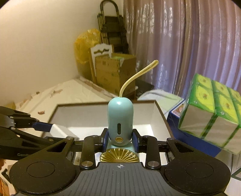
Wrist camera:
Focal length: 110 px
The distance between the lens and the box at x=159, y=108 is 328 millimetres.
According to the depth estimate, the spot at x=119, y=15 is 1437 millimetres from the camera.
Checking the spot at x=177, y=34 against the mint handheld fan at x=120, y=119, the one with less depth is the mint handheld fan at x=120, y=119.
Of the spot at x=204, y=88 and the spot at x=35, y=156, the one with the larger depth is the spot at x=204, y=88.
